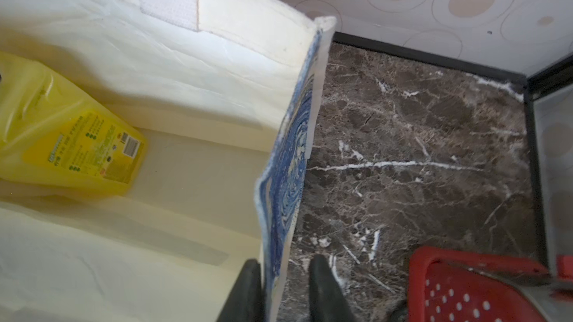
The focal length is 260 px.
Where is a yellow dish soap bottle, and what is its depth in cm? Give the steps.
Pixel: (53, 132)
Edge pixels: (31, 184), (60, 74)
Size in the image = √((60 - 31)² + (184 - 74)²) = 114 px
Physical size ≈ 9.7 cm
Distance from the camera = focal length · physical size / size in the image = 260 · 9.7 / 114 = 22.1 cm
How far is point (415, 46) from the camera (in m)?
0.495
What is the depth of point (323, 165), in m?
0.402
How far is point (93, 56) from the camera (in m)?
0.238
